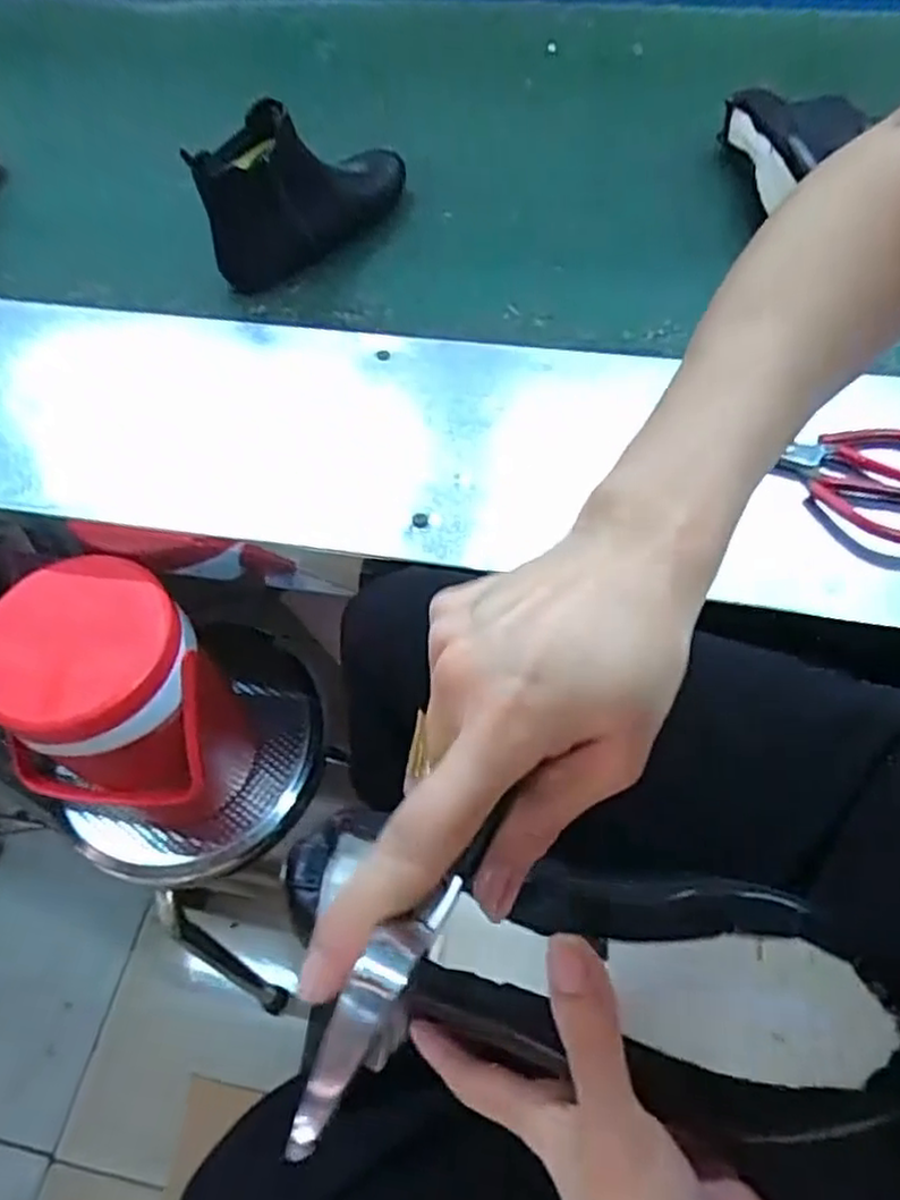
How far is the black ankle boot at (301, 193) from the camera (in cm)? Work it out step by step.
Edge pixels: (218, 270), (399, 155)
Real span ~ 20.0 cm
Apparent span = sqrt((399 - 218)**2 + (270 - 155)**2) = 214 px
Focal length ~ 760 px
Distance from the camera = focal length * real span / apparent span = 760 * 20.0 / 214 = 71.0 cm
